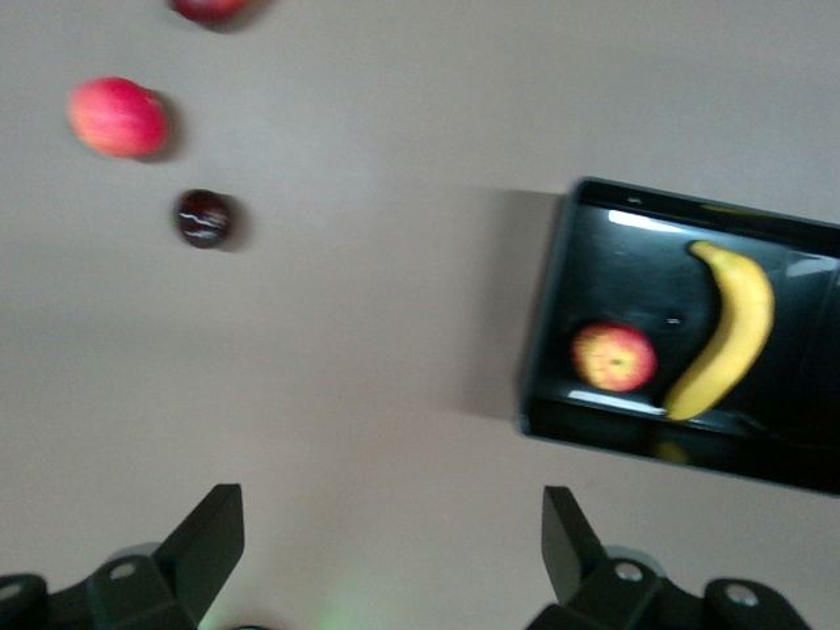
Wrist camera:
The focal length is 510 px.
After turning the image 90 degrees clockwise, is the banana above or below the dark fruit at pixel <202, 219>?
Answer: below
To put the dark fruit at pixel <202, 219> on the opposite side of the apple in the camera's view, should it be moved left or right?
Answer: right
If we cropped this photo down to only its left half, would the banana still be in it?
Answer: no
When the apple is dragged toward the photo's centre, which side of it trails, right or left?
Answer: right
